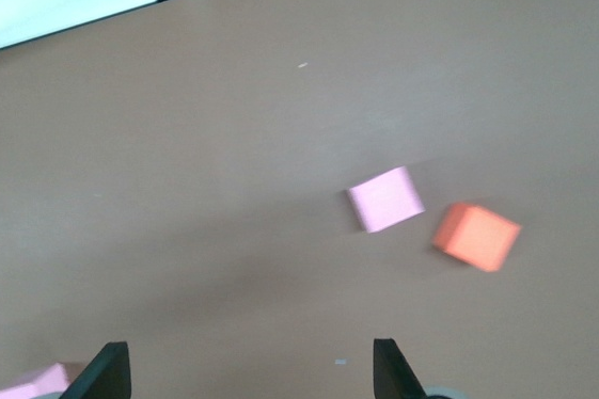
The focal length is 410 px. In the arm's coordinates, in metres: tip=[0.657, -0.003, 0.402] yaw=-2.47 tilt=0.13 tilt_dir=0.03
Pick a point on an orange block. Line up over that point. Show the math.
Orange block: at (474, 235)
Spot straight below the gripper: (298, 228)
Error right in the image ≈ 0.212 m
Error up in the image ≈ -0.003 m
Image right, in the arm's axes = (cos(yaw), sin(yaw)) = (cos(-2.47), sin(-2.47)) = (-0.783, -0.622)
Image up, in the arm's axes = (-sin(yaw), cos(yaw)) = (0.622, -0.783)
Move = error right × image right + error up × image up = 0.212 × (-0.783, -0.622) + (-0.003) × (0.622, -0.783) = (-0.168, -0.130) m
Target = tip + move = (0.657, -0.003) + (-0.168, -0.130) = (0.489, -0.133) m
Distance to move = √((-0.168)² + (-0.130)²) = 0.212 m
Already lined up (within 0.02 m)? 0.212 ≥ 0.02, so no
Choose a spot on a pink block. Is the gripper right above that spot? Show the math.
Pink block: at (387, 200)
Spot straight below the gripper: (298, 228)
Error right in the image ≈ 0.110 m
Error up in the image ≈ 0.040 m
Image right, in the arm's axes = (cos(yaw), sin(yaw)) = (cos(-2.47), sin(-2.47)) = (-0.783, -0.622)
Image up, in the arm's axes = (-sin(yaw), cos(yaw)) = (0.622, -0.783)
Move = error right × image right + error up × image up = 0.110 × (-0.783, -0.622) + 0.040 × (0.622, -0.783) = (-0.061, -0.100) m
Target = tip + move = (0.657, -0.003) + (-0.061, -0.100) = (0.596, -0.103) m
Distance to move = √((-0.061)² + (-0.100)²) = 0.117 m
Lined up (within 0.02 m)? 0.117 ≥ 0.02, so no
